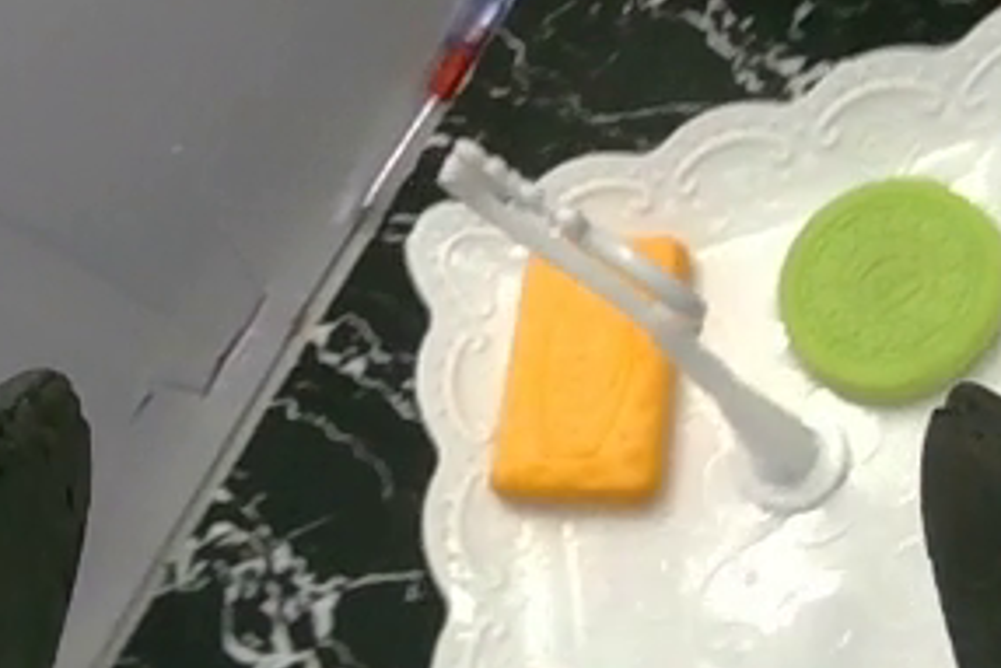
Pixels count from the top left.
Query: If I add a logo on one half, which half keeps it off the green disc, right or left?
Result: left
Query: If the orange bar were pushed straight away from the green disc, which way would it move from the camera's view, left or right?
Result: left
